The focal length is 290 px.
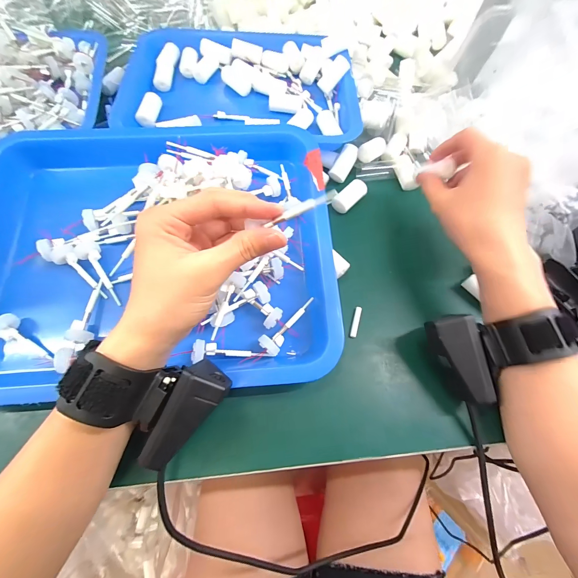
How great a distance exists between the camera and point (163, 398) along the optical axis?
0.182 m

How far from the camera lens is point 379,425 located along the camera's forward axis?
0.778 feet

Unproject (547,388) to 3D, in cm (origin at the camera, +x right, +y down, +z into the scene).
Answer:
(18.6, 7.2, 20.6)

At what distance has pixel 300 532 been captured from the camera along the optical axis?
37.9 centimetres

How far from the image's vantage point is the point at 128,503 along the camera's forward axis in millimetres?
629

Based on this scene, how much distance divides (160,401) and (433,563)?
1.314 feet

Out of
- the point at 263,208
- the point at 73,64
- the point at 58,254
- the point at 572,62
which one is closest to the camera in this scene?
the point at 263,208

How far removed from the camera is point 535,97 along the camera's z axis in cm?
30.9

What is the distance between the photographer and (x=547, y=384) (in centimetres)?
20.6

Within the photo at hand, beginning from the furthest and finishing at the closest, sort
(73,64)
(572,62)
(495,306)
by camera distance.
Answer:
(73,64) → (572,62) → (495,306)

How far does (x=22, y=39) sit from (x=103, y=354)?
0.434 metres

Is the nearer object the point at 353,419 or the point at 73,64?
the point at 353,419

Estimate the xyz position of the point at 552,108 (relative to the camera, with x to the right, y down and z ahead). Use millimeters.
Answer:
(278, -190, 301)

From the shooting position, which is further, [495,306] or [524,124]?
[524,124]

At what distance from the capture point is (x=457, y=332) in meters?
0.223

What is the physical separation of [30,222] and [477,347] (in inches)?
17.39

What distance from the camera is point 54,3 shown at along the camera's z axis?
46.0cm

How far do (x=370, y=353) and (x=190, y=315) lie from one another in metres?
0.166

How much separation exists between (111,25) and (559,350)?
2.368 ft

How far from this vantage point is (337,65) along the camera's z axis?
361 mm

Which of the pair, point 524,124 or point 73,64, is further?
point 73,64

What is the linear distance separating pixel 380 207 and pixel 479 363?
19.7 cm

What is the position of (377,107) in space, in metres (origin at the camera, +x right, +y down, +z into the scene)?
(0.111, -0.228, 0.359)
